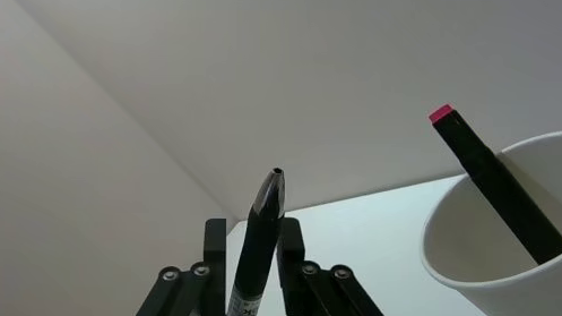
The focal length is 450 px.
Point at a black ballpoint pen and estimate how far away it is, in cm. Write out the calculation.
Pixel: (268, 207)
Opposite edges: (243, 242), (274, 249)
Span in the image = √((274 − 243)² + (249 − 242)²) = 32 px
Real span ≈ 1.1 cm
Depth = focal length × real span ÷ span in the image = 450 × 1.1 ÷ 32 = 15.5 cm
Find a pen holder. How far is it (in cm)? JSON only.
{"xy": [474, 255], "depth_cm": 21.5}
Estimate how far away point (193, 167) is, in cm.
94.0
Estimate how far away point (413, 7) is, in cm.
37.1
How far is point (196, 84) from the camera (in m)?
0.698
